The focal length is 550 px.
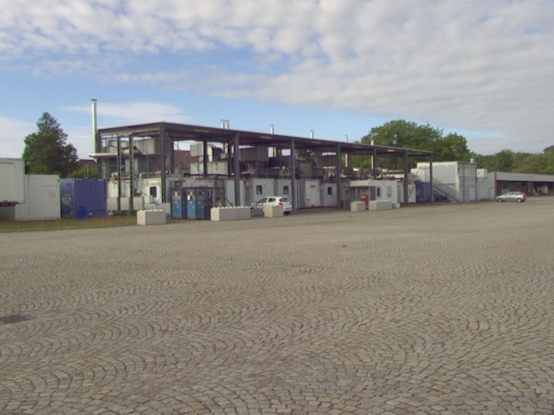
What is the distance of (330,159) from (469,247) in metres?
45.9

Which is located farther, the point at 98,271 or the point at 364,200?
the point at 364,200

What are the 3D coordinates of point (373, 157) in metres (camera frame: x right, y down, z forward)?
(12.37, -6.36, 71.77)

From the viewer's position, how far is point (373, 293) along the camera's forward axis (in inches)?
348

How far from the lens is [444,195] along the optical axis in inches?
3203

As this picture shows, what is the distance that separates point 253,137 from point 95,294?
1626 inches

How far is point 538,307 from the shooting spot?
24.7 feet

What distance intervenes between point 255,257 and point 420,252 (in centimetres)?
408

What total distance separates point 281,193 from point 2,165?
1129 inches

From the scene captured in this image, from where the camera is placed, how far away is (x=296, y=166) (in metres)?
62.2

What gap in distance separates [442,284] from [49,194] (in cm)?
3055

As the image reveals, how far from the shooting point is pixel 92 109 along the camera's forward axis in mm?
44348

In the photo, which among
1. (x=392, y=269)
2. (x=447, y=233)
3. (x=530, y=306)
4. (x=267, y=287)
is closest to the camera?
(x=530, y=306)

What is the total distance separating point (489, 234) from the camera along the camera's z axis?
63.0 ft

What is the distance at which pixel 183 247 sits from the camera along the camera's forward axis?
54.8 feet

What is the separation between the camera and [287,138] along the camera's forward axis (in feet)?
167

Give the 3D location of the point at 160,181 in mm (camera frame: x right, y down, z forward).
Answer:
(-8628, -1897, 40147)

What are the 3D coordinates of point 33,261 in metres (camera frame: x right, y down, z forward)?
(-6.58, 1.43, 14.52)

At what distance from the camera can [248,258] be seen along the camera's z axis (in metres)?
13.8

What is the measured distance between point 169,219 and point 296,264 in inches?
951

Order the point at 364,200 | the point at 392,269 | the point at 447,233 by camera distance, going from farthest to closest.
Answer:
the point at 364,200, the point at 447,233, the point at 392,269

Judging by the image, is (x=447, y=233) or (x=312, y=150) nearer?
(x=447, y=233)

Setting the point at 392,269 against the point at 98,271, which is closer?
the point at 392,269
